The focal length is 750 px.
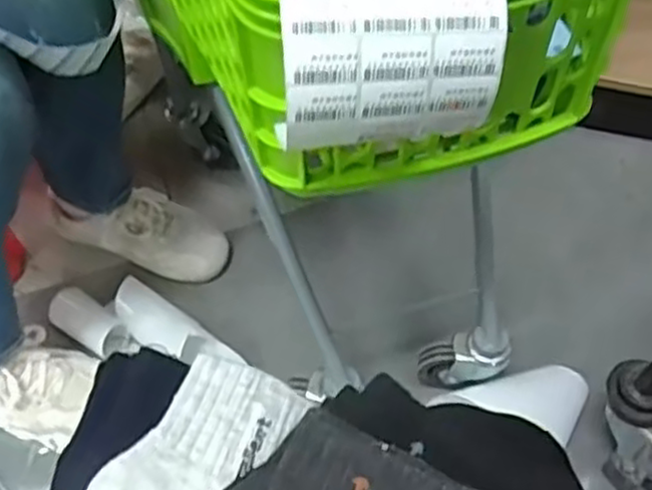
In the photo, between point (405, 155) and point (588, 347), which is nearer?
point (405, 155)

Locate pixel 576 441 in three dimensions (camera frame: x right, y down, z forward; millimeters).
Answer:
(267, 209, 787)

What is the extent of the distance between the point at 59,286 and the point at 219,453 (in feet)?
2.251

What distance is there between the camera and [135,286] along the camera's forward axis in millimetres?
869

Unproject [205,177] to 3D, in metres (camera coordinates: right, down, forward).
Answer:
(-0.166, -0.093, 1.043)

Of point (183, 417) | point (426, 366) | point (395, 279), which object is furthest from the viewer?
point (395, 279)

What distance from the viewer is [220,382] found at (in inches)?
12.44

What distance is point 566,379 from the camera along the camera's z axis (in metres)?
0.787

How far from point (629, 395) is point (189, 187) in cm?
62.6

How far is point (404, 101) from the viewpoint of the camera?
1.162ft

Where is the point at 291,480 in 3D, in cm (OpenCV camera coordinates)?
(-1.2, 8.3, 26.7)

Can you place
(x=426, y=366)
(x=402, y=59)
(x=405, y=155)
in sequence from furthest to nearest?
1. (x=426, y=366)
2. (x=405, y=155)
3. (x=402, y=59)

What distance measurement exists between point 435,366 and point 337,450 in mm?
542

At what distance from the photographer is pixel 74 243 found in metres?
0.931

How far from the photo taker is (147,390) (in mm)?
332

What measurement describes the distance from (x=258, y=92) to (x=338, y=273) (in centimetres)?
50.2

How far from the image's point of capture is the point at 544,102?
0.467 metres

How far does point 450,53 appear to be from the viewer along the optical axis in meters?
0.342

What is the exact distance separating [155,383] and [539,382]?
55.4 cm

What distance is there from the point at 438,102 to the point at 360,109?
3.9cm

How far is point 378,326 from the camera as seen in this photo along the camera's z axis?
0.861 metres

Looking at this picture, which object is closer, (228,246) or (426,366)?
(426,366)

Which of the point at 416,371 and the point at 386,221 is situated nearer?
the point at 416,371
